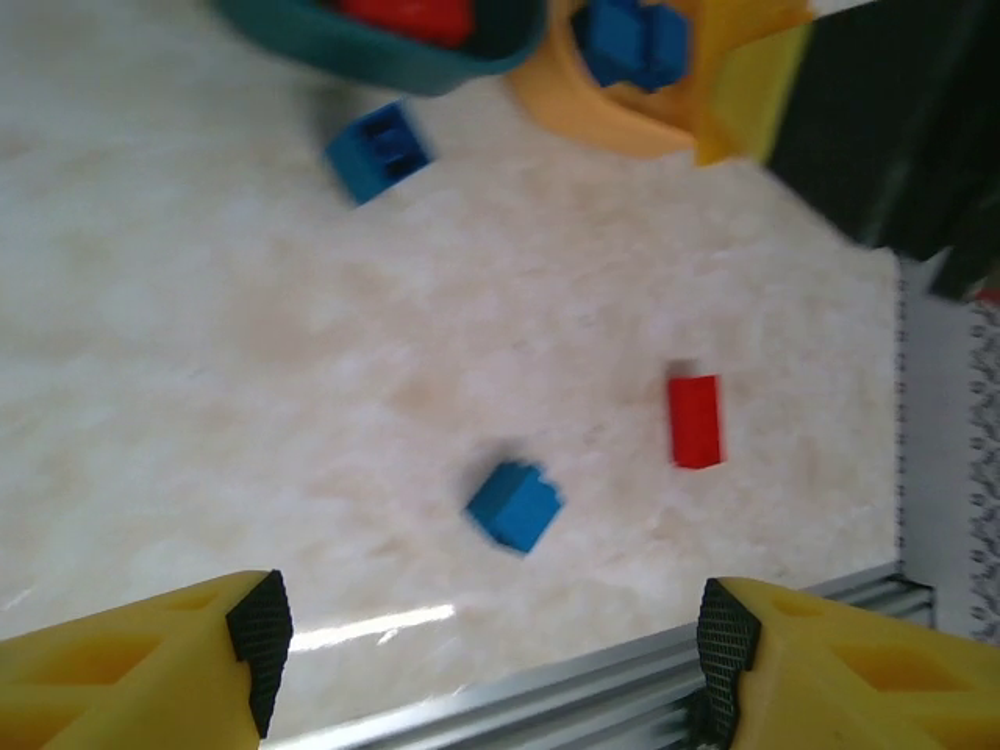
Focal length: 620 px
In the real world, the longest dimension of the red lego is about 0.06 m.
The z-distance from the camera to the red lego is 0.43 m.
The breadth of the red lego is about 0.04 m.
